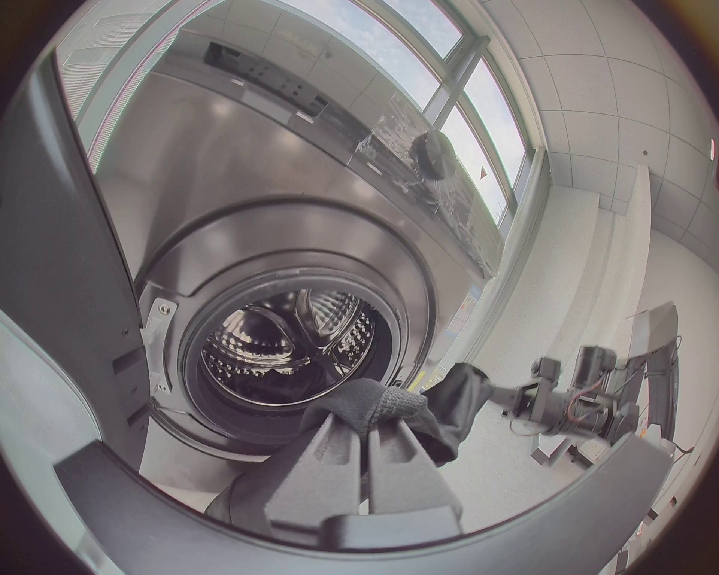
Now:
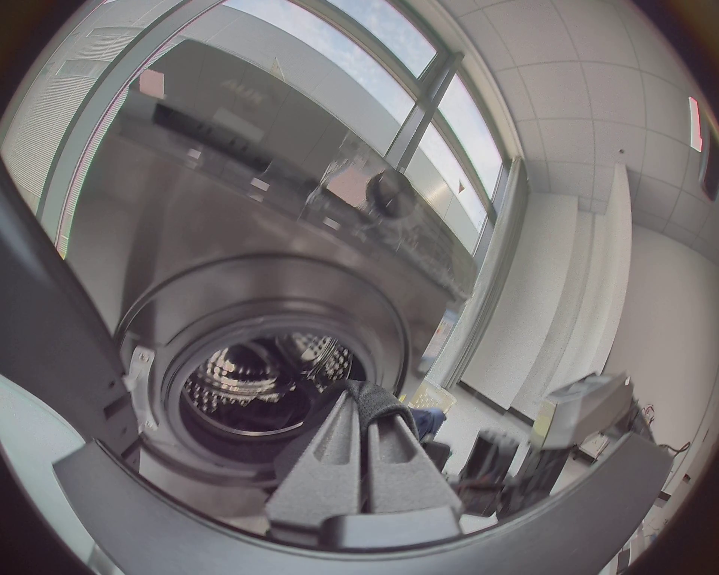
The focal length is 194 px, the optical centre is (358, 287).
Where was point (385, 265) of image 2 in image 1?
[423, 227]
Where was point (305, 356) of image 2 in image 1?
[321, 331]
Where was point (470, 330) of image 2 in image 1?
[482, 320]
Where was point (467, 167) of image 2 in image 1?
[490, 153]
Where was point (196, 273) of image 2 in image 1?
[231, 214]
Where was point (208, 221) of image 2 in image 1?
[252, 158]
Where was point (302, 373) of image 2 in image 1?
[318, 347]
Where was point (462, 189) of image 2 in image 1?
[483, 175]
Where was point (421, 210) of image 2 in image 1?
[459, 177]
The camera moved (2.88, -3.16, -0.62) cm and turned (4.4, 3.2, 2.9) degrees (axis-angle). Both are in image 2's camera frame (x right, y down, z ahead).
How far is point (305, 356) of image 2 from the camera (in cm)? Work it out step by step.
Match in image 1: (321, 331)
Lens distortion: small
Without the rotation = (321, 331) rotated by (-4.4, -3.2, -2.9) degrees = (311, 350)
Disparity in x = 311 - 305 = 6 px, too small to triangulate
Depth ≈ 57.5 cm
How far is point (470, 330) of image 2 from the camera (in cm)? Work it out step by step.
Match in image 1: (482, 320)
Lens distortion: too large to triangulate
Depth ≈ 177.4 cm
